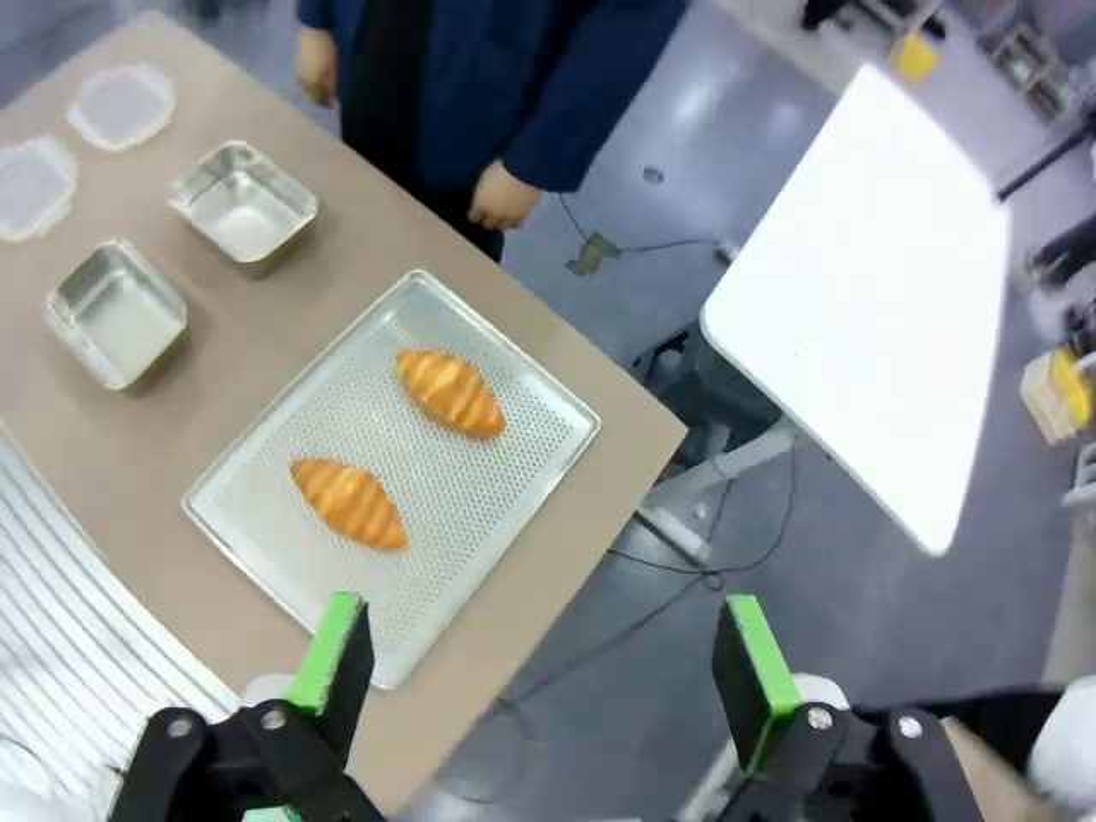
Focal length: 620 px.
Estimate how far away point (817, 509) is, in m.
1.89
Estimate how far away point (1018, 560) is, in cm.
218.8
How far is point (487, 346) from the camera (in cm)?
75.5
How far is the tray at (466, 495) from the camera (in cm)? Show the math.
True size: about 30.5 cm
Edge pixels: (292, 386), (497, 559)
Apparent size = sqrt((497 - 292)^2 + (559 - 386)^2) = 268 px
Distance = focal length * true size / apparent size = 620 * 30.5 / 268 = 70.6 cm
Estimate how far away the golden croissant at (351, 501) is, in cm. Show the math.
True size: about 12.0 cm
Edge pixels: (317, 460), (390, 548)
Apparent size = sqrt((390 - 317)^2 + (548 - 460)^2) = 114 px
Distance = focal length * true size / apparent size = 620 * 12.0 / 114 = 65.3 cm
